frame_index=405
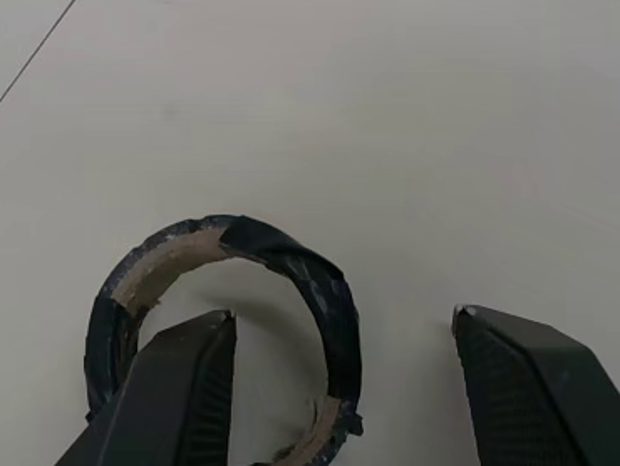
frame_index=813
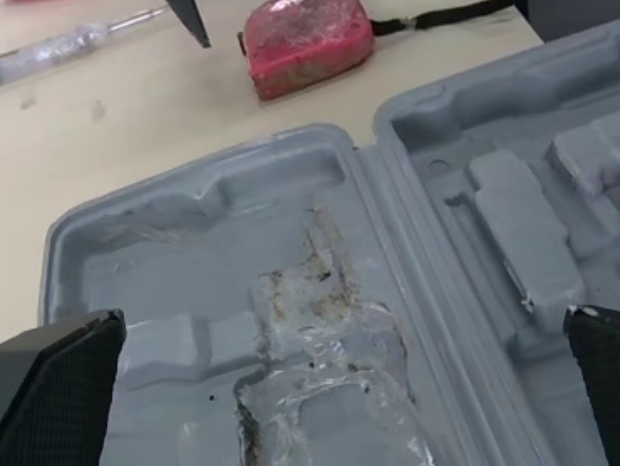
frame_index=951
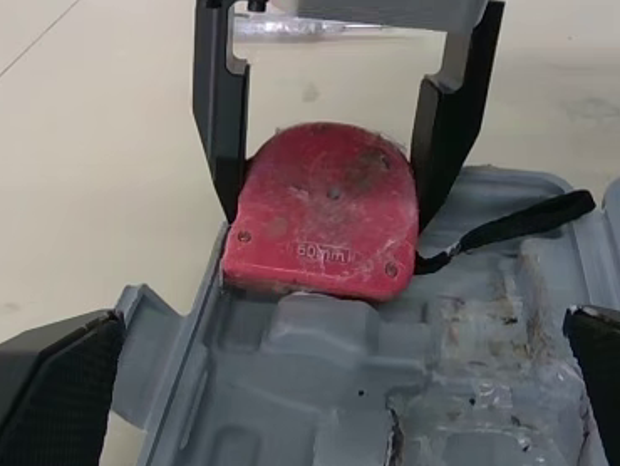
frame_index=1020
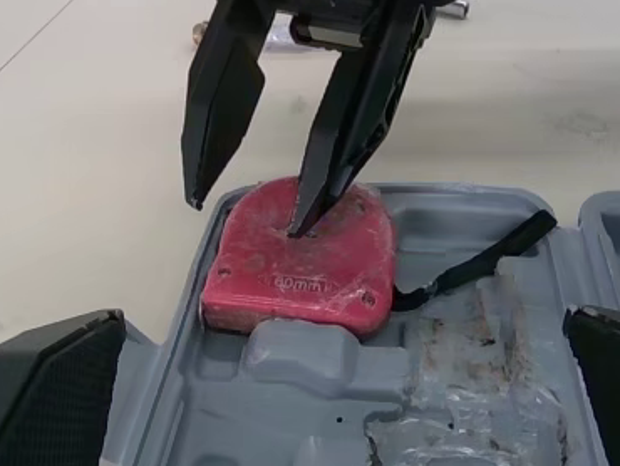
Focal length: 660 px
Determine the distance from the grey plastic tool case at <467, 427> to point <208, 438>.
0.073 metres
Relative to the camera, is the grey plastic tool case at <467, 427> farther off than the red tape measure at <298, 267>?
no
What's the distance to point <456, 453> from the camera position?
0.176 metres
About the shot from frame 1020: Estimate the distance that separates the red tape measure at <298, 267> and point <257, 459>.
0.062 metres
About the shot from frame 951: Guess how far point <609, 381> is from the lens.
0.091 metres
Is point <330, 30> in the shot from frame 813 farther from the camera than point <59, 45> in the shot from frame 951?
no
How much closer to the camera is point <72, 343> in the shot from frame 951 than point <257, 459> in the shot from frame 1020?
0.096 metres
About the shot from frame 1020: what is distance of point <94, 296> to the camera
0.247 metres
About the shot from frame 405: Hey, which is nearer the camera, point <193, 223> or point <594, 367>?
point <594, 367>
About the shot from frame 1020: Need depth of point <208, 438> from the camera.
0.183 metres
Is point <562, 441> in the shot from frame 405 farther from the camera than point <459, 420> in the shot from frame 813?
no
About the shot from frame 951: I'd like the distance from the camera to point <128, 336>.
0.179 metres
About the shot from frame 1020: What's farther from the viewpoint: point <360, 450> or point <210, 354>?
point <210, 354>
